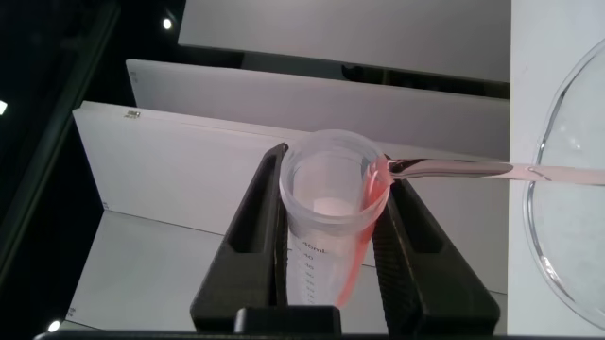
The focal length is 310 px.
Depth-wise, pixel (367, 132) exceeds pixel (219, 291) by 980 millimeters.
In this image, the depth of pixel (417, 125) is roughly 1004 millimeters.
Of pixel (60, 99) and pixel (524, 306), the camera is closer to pixel (524, 306).
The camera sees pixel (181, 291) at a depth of 1037 millimeters.
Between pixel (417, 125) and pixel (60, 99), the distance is 2372 millimeters.
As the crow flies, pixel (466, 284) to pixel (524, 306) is 258 millimeters.
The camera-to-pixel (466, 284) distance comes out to 69 millimeters.
